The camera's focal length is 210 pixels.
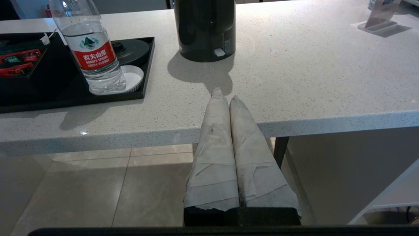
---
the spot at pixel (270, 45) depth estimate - 0.448 m.
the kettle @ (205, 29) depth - 0.388 m.
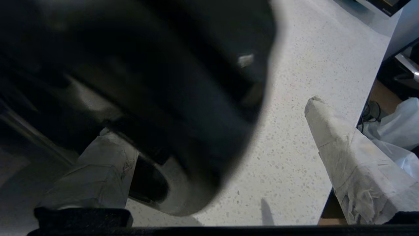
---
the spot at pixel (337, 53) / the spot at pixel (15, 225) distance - 0.492 m.
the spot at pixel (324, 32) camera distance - 0.407 m.
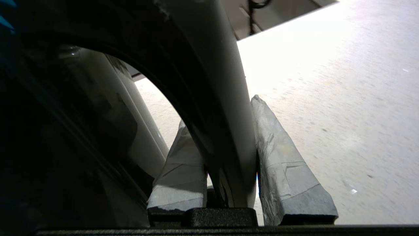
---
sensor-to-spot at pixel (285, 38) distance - 0.468 m.
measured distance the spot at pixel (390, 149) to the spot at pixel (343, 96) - 0.104 m.
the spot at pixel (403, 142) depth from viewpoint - 0.290 m.
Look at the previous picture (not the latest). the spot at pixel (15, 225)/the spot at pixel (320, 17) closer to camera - The spot at pixel (15, 225).
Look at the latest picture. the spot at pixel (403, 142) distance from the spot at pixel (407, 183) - 0.058 m.
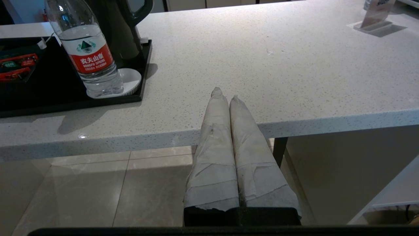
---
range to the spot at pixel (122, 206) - 1.127 m.
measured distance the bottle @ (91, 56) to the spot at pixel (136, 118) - 0.114 m.
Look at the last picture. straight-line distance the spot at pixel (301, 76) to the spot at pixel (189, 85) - 0.195 m.
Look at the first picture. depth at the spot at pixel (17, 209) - 1.085 m.
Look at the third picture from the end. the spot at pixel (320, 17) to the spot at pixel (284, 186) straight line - 0.373 m.
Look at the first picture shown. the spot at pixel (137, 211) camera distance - 1.103 m.
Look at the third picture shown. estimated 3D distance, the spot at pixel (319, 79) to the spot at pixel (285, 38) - 0.137 m.
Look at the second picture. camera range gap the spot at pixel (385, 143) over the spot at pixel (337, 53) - 0.661 m.
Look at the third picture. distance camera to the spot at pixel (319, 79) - 0.385 m.
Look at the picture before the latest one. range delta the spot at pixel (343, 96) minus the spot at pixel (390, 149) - 0.062 m.
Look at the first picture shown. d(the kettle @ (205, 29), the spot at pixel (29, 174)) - 1.366 m.
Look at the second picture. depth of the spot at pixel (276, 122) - 0.257 m.
